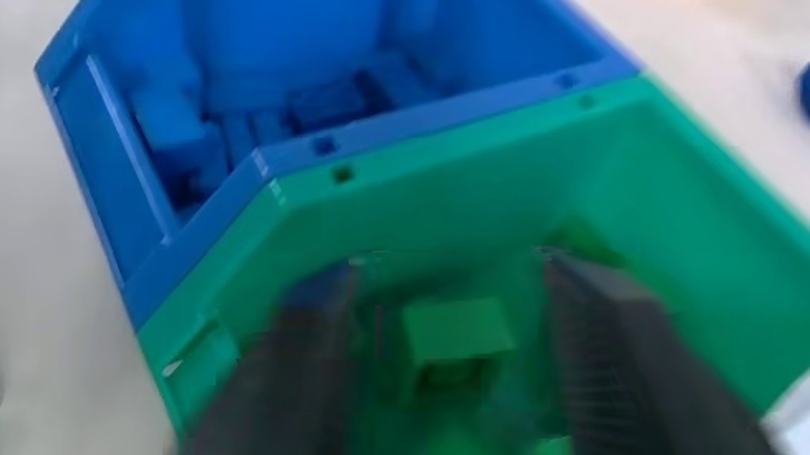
[INFO] the green block located at column 458, row 341_width (cm): 3.3
[INFO] the green block located at column 458, row 341 range from camera (cm): 19.5
